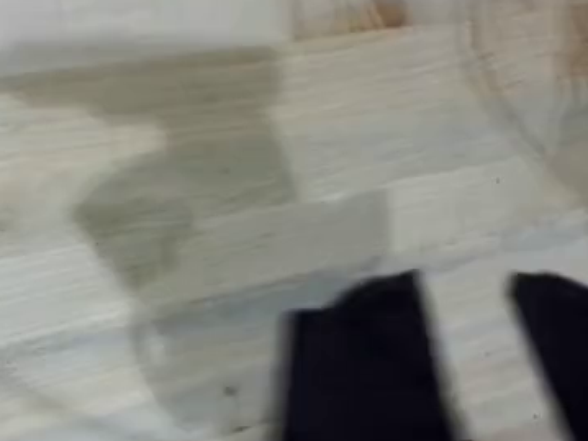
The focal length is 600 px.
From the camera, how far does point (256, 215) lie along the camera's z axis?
1.173ft

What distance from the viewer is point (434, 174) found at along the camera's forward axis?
15.04 inches

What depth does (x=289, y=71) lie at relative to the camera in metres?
0.349

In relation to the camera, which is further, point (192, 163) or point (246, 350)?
point (246, 350)

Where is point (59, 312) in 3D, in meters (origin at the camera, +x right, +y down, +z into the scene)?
(-0.130, 0.051, 0.339)

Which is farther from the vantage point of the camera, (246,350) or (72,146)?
(246,350)

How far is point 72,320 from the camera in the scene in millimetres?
342

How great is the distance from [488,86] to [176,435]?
0.296 meters

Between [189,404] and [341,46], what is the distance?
23.4 cm

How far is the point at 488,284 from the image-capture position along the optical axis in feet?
1.331

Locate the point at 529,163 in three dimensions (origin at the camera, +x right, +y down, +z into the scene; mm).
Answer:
(161, -39, 399)

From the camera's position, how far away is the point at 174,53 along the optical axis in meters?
0.332

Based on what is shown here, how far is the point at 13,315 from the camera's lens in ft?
1.093

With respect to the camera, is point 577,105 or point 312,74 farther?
point 577,105

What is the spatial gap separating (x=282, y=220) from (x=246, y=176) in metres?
0.035

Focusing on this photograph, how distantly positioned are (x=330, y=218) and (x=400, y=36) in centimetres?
11.8

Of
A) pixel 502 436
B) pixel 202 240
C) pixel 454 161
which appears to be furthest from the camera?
pixel 502 436

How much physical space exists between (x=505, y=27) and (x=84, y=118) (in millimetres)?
261

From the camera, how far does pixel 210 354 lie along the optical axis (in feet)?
1.195

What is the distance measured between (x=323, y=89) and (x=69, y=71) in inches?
5.45

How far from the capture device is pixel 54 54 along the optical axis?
0.318m

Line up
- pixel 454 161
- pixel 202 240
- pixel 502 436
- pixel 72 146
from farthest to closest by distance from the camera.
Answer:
pixel 502 436 → pixel 454 161 → pixel 202 240 → pixel 72 146

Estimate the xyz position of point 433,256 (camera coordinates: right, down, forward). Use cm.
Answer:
(9.3, 2.4, 39.2)
